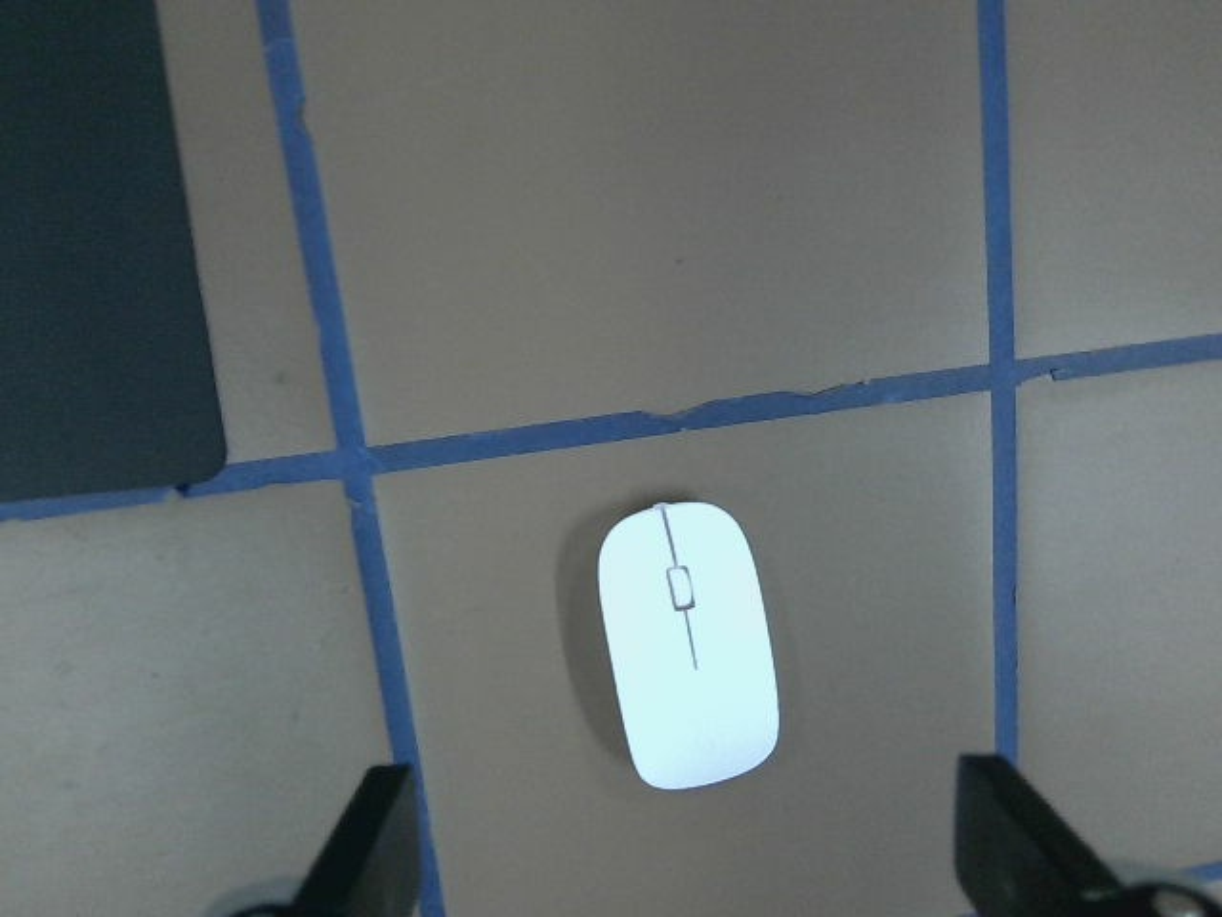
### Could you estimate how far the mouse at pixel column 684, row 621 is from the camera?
approx. 31.3 cm

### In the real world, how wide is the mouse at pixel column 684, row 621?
approx. 5.6 cm

